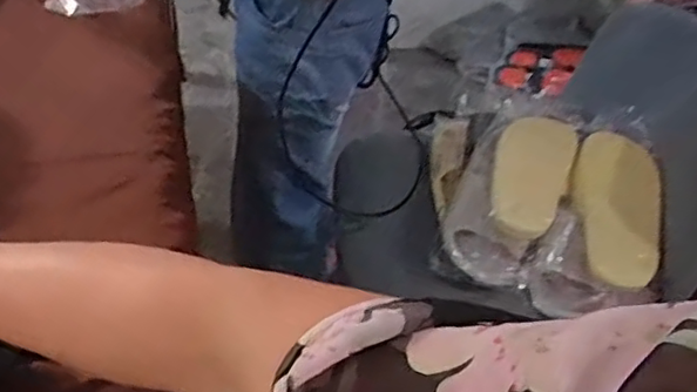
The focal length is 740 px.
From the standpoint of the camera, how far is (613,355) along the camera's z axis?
0.27 m

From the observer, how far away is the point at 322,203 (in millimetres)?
1105

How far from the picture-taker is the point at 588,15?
244.6cm

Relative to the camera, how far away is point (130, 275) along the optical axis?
0.41 meters

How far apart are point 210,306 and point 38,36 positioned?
592 millimetres

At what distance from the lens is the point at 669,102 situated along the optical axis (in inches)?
45.28

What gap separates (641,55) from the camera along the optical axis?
3.793 feet

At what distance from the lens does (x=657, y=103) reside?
3.787 feet

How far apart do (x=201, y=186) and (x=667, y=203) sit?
43.53 inches

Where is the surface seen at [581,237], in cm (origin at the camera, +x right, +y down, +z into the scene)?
(31.2, 5.6, 99.5)

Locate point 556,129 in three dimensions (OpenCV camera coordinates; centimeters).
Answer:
(31.0, -9.9, 110.7)

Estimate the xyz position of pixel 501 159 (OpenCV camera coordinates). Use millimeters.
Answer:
(212, -51, 1031)

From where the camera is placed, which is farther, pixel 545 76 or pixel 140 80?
pixel 545 76

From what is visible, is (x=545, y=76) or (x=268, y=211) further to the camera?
(x=545, y=76)

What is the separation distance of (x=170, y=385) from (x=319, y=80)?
0.61m

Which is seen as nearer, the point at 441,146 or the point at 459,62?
the point at 441,146

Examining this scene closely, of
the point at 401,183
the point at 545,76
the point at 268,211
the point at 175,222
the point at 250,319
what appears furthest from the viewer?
the point at 545,76

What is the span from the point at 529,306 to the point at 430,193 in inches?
10.43

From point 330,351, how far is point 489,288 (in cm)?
67.2

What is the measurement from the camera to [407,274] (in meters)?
1.04

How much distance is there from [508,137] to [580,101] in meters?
0.23

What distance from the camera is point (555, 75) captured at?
92.15 inches

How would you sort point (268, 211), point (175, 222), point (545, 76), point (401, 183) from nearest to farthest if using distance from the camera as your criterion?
point (175, 222), point (268, 211), point (401, 183), point (545, 76)
